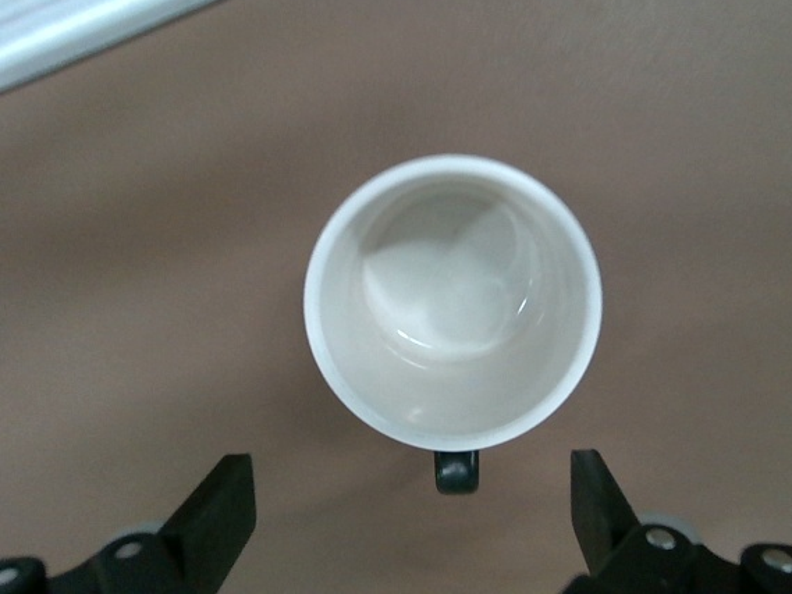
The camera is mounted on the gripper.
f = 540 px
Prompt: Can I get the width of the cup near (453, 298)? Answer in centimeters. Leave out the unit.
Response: 11.2

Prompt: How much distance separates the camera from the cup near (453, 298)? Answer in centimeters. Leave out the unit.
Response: 24.0

